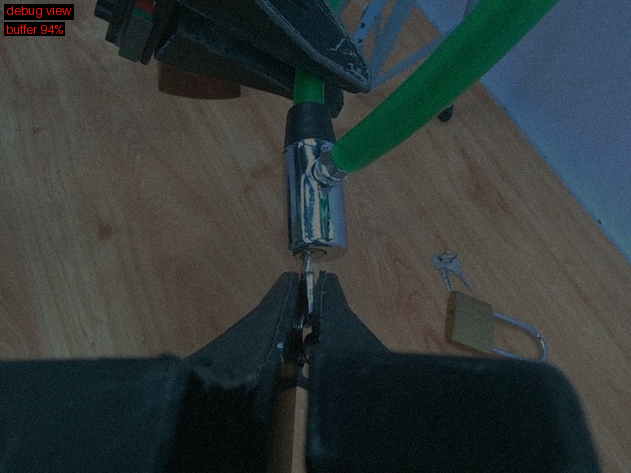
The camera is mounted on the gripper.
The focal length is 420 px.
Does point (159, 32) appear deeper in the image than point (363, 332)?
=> yes
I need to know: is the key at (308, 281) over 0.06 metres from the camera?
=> yes
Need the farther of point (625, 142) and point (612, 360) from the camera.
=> point (625, 142)
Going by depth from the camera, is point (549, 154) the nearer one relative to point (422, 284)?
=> no
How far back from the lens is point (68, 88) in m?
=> 0.442 metres
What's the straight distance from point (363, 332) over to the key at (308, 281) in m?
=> 0.043 metres
